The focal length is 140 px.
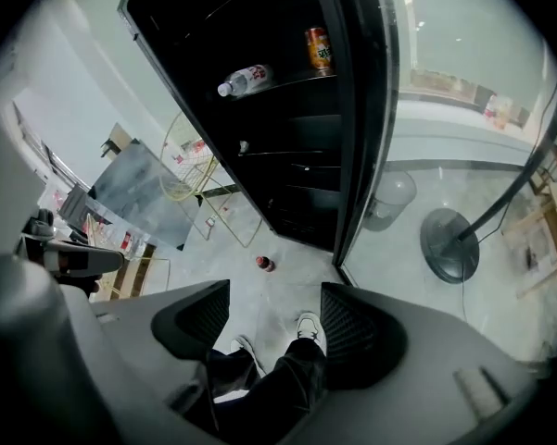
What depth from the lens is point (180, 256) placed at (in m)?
1.01

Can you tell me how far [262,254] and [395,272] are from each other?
684 mm

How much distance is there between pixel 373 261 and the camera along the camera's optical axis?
1.911 feet

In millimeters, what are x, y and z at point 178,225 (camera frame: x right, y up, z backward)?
(-830, -30, -1016)

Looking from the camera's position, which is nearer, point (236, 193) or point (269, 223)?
point (269, 223)

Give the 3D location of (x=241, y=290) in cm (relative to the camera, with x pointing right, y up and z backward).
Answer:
(-20.5, -37.9, -72.9)

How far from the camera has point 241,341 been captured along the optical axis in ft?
1.91

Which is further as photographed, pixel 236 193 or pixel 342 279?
pixel 236 193

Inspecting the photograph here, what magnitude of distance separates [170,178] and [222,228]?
0.62 metres

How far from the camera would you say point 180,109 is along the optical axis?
69.2cm

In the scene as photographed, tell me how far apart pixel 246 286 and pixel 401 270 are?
78.2 centimetres

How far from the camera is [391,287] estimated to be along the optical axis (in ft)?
1.65

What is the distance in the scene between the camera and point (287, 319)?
590 mm

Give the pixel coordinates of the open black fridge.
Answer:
(286, 149)

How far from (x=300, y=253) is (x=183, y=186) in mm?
1116

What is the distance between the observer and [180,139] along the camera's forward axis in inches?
36.18

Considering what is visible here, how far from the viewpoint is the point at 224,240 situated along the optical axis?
0.94 meters

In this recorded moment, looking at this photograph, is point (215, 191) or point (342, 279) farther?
point (215, 191)
